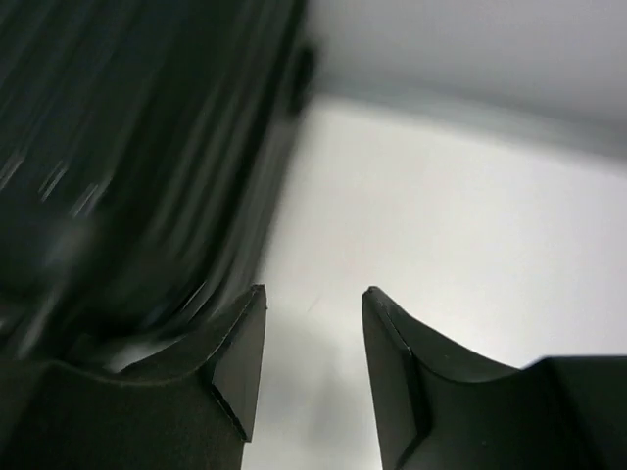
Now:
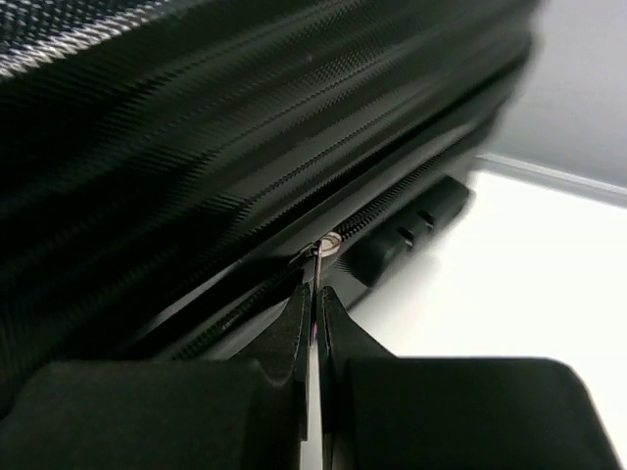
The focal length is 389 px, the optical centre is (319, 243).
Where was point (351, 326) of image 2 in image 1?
on the gripper
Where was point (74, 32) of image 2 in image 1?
out of view
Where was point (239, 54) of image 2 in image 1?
out of view
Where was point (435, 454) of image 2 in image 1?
on the gripper
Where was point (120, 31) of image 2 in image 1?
out of view
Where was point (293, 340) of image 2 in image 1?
on the gripper
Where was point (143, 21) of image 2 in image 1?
out of view
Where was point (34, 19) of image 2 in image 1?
out of view
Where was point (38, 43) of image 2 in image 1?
out of view
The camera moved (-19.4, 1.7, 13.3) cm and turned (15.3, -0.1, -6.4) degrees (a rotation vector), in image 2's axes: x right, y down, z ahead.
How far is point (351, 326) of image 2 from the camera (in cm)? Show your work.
In image 1: it moves with the camera, so can't triangulate
Depth ≈ 10.1 cm
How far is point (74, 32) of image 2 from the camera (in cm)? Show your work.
In image 1: out of view, so can't triangulate
Depth ≈ 7.0 cm
